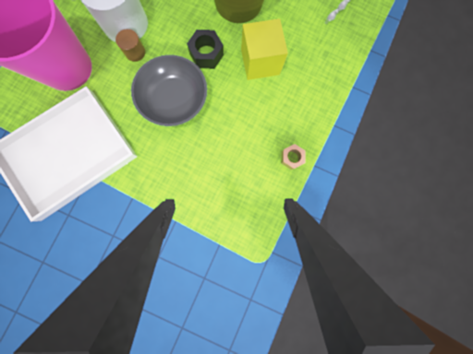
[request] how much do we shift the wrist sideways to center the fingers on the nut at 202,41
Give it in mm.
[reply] Approximately 33 mm to the left.
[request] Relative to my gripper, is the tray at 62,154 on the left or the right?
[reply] Looks like left.
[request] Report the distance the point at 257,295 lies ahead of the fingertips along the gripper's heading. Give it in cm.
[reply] Around 5.9 cm to go.
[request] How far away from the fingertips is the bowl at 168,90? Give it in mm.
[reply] It's 211 mm.
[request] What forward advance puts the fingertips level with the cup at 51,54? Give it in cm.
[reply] Close to 14.4 cm.
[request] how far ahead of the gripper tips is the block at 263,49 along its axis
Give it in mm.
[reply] That'd be 177 mm.
